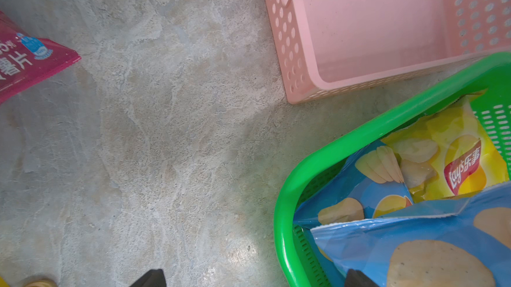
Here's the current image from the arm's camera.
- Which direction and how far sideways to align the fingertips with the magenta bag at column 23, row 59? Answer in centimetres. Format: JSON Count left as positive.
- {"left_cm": 18.6}
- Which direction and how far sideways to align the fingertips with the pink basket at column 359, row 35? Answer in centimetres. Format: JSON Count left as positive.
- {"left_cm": -14.8}
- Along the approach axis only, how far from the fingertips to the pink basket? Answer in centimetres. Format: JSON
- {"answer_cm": 26.5}
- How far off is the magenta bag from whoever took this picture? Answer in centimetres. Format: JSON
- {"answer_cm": 15.6}
